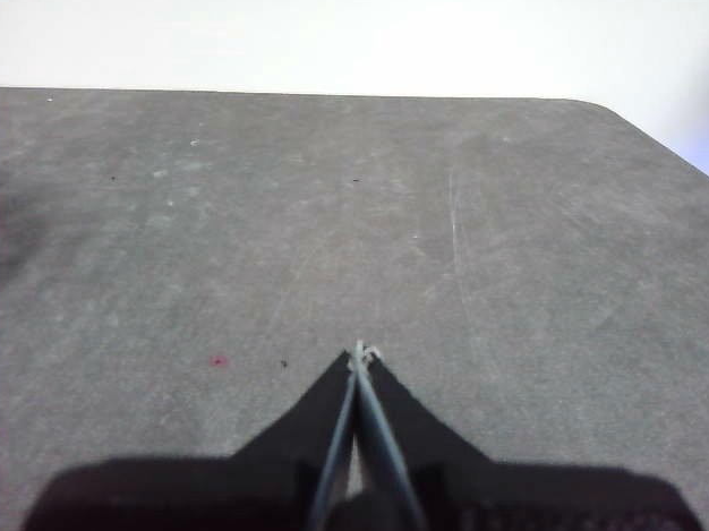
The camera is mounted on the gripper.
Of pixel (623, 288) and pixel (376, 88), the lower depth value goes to pixel (623, 288).
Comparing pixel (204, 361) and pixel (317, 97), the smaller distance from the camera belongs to pixel (204, 361).
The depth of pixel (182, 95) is 0.695 m.
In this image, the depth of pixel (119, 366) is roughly 0.286 m.
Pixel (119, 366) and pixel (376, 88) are 0.554 m apart.
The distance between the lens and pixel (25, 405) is 0.261 m.
